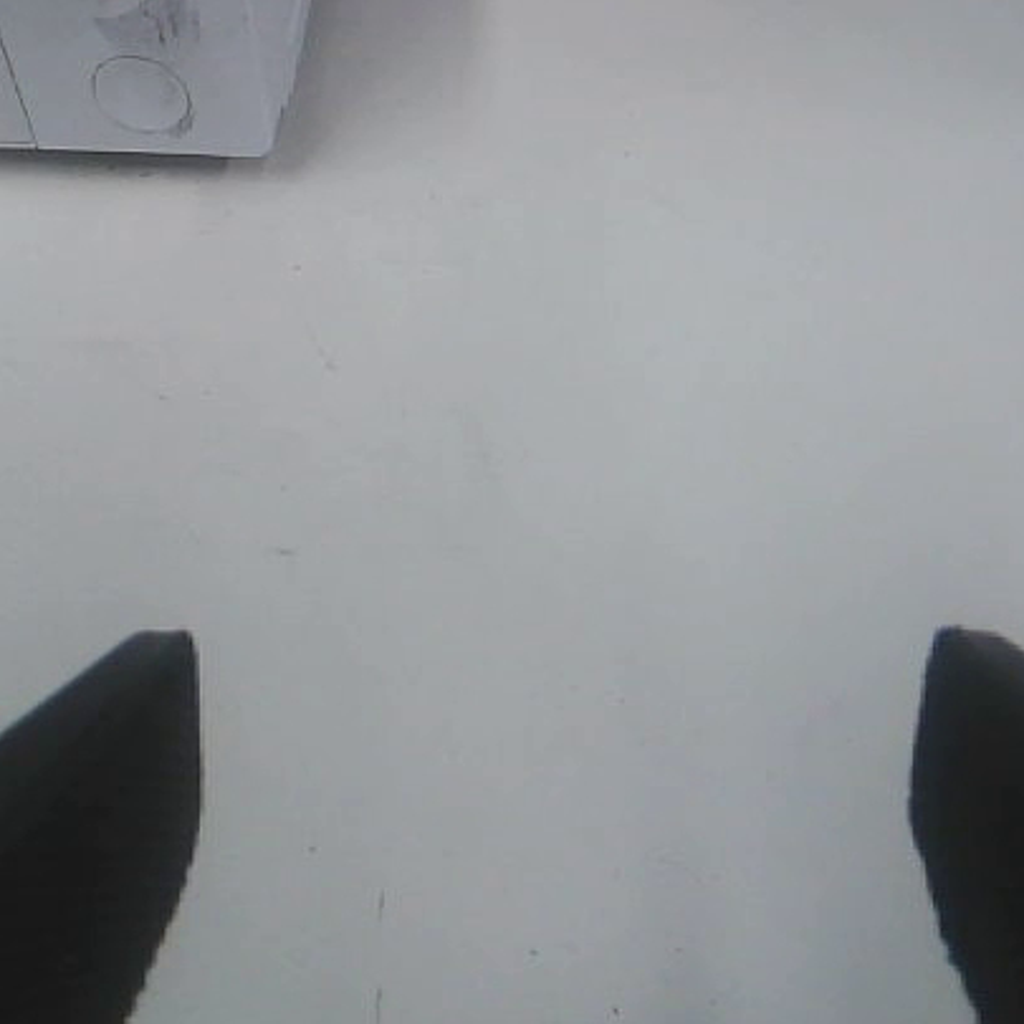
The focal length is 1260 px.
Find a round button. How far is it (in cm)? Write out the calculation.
Position in the image: (140, 94)
Edge pixels: (94, 94), (188, 94)
Size in the image = 188 - 94 = 94 px
True size ~ 3.5 cm
Depth = focal length * true size / size in the image = 1260 * 3.5 / 94 = 46.9 cm
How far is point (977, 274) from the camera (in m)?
0.52
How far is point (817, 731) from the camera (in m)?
0.38
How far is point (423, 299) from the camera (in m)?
0.49
